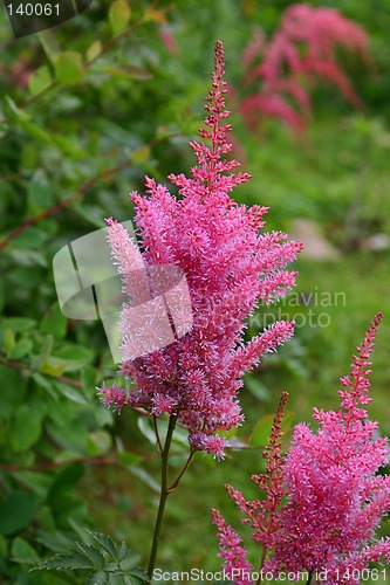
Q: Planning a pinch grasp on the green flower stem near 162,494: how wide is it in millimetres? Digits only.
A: 3
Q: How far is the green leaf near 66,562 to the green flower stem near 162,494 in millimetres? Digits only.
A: 63
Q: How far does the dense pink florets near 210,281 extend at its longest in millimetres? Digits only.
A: 208
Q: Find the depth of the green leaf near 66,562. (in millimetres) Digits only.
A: 610
